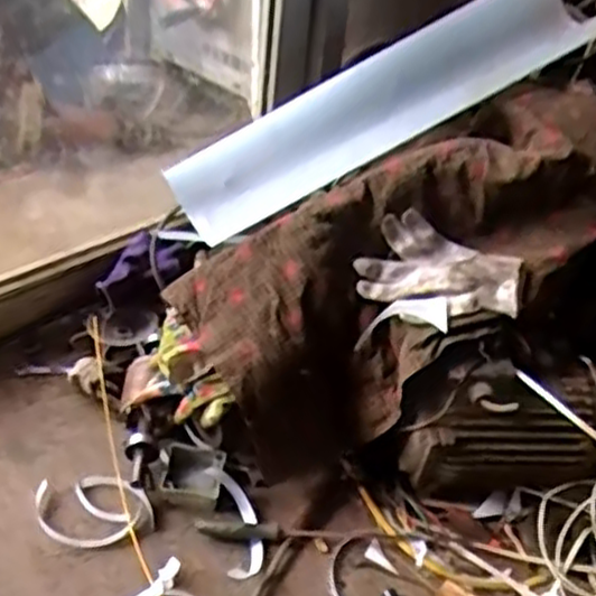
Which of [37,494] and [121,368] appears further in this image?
[121,368]

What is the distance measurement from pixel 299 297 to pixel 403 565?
1.148ft

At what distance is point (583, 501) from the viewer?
1.025 meters

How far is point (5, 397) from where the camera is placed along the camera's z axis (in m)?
1.096

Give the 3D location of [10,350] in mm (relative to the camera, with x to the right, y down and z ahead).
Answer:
(-406, 74, 1140)

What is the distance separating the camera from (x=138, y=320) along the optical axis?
1172 mm

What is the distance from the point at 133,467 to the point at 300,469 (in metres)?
0.212

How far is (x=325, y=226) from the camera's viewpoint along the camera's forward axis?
3.179ft

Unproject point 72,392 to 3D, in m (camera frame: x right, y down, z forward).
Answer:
(-0.307, 0.129, 1.098)

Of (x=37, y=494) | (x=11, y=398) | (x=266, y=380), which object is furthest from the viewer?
(x=11, y=398)

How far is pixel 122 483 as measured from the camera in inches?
39.36

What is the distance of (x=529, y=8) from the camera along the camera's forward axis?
3.689ft

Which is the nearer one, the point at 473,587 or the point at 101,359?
the point at 473,587

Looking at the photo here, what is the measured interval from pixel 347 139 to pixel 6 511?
63.5cm

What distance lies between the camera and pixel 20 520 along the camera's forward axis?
97.2 cm

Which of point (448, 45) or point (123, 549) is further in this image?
point (448, 45)

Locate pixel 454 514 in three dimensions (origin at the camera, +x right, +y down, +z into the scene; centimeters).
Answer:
(19.9, 27.6, 103.2)

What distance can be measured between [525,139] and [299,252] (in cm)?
32.6

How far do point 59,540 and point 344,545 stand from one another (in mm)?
344

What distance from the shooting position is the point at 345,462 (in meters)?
0.997

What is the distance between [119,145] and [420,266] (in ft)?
2.213

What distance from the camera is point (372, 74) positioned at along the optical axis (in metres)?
1.064

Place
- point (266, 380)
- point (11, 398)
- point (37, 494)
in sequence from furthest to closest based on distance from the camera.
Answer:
point (11, 398) → point (37, 494) → point (266, 380)
